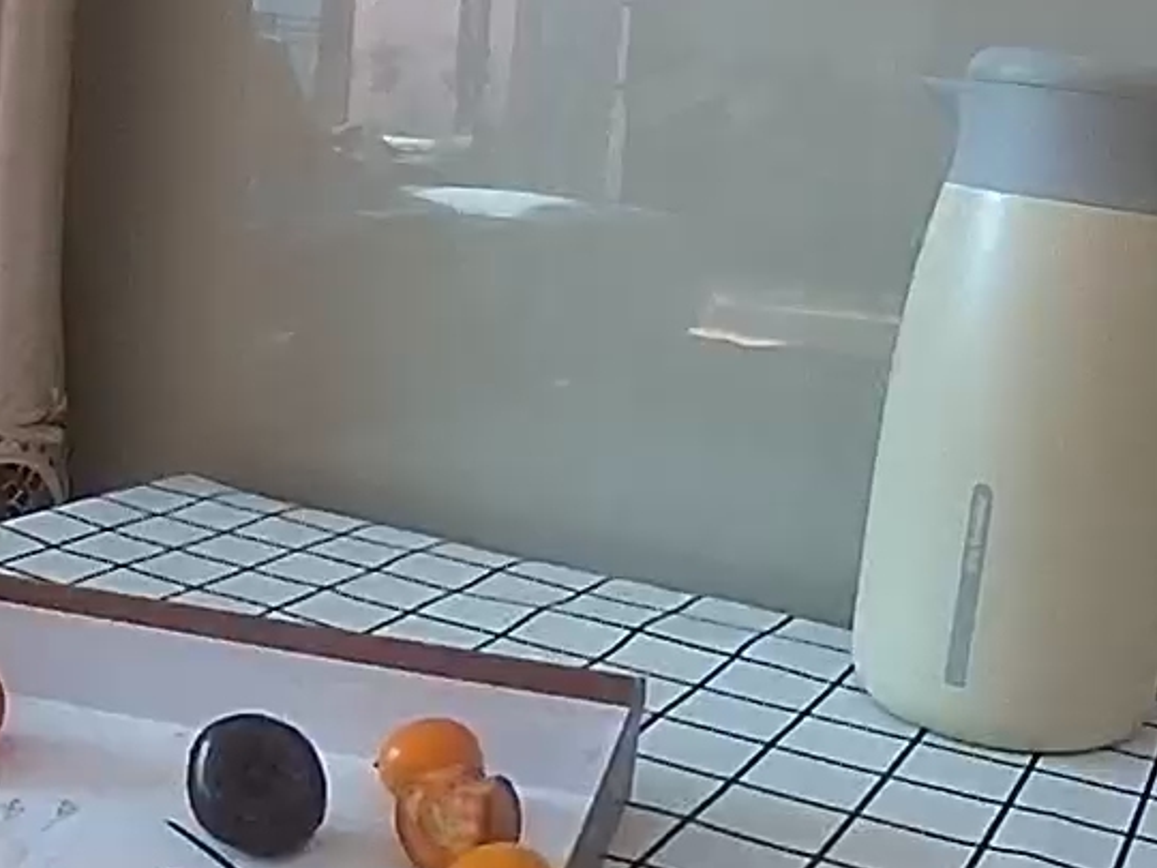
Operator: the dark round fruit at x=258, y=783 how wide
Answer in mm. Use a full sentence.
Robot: The dark round fruit at x=258, y=783 has a width of 43 millimeters.
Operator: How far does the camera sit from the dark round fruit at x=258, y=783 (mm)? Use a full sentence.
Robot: The dark round fruit at x=258, y=783 lies at roughly 480 millimeters from the camera.
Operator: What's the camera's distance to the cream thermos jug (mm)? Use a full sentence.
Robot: From where the picture was taken, the cream thermos jug is about 582 millimeters away.
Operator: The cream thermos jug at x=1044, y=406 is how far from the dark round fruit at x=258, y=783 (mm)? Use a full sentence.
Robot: From the dark round fruit at x=258, y=783 to the cream thermos jug at x=1044, y=406 it is 320 millimeters.
